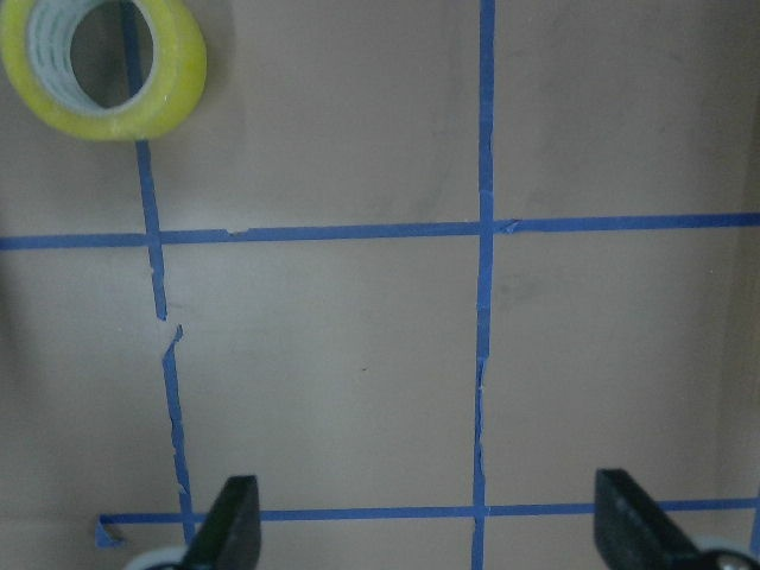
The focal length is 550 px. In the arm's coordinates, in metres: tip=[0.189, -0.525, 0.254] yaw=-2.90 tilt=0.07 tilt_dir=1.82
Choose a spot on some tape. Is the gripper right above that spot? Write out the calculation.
Tape: at (38, 29)
Going straight down, the gripper lands at: (400, 303)
Gap right in the picture: about -0.226 m
Gap up in the picture: about 0.191 m
Picture right, in the arm's axes = (cos(yaw), sin(yaw)) = (cos(-2.90), sin(-2.90)) = (-0.971, -0.239)
Picture up, in the arm's axes = (-sin(yaw), cos(yaw)) = (0.239, -0.971)
Move = gap right * picture right + gap up * picture up = -0.226 * (-0.971, -0.239) + 0.191 * (0.239, -0.971) = (0.265, -0.131) m
New position = tip + move = (0.189, -0.525) + (0.265, -0.131) = (0.454, -0.656) m
Length of the move = sqrt(0.265^2 + (-0.131)^2) = 0.296 m
Lined up (within 0.02 m)? 0.296 >= 0.02, so no
